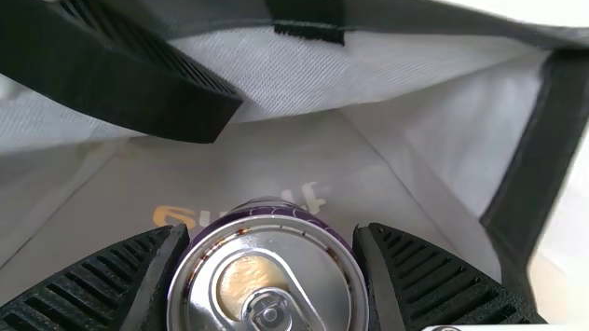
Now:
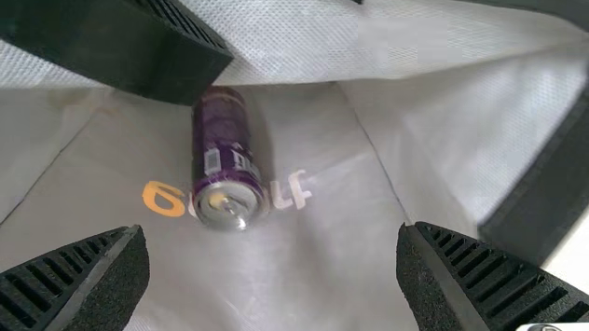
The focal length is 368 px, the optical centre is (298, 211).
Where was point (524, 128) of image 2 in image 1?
[499, 129]
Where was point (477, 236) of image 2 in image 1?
[474, 229]
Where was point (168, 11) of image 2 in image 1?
[188, 71]
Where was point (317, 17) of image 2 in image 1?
[309, 59]
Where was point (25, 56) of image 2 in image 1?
[79, 119]
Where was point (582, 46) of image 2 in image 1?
[532, 56]
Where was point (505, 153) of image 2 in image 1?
[487, 153]
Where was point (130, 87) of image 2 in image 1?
[163, 133]
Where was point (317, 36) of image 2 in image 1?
[311, 75]
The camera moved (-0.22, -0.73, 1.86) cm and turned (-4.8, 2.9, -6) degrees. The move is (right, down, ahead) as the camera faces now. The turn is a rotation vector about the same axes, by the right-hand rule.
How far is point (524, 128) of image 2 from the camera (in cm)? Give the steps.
Same point in image 1: (499, 129)
Lens distortion: small
Corrected for the turn = (499, 129) rotated by (4.8, -2.9, 6) degrees = (488, 119)
Parallax in x = 488 − 524 = -36 px
Pixels from centre = 488 − 298 = 190 px
Depth = (focal length × move right − pixels from centre × move ahead) / parallax = (368 × (-0.22) − 190 × 1.86) / (-36) = (-80.96 − 353.4) / (-36) = -434.36 / (-36) = 12.1 cm
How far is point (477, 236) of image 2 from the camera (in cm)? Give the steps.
Same point in image 1: (474, 229)
Lens distortion: small
Corrected for the turn = (474, 229) rotated by (4.8, -2.9, 6) degrees = (450, 215)
Parallax in x = 450 − 477 = -27 px
Pixels from centre = 450 − 298 = 152 px
Depth = (focal length × move right − pixels from centre × move ahead) / parallax = (368 × (-0.22) − 152 × 1.86) / (-27) = (-80.96 − 282.72) / (-27) = -363.68 / (-27) = 13.5 cm
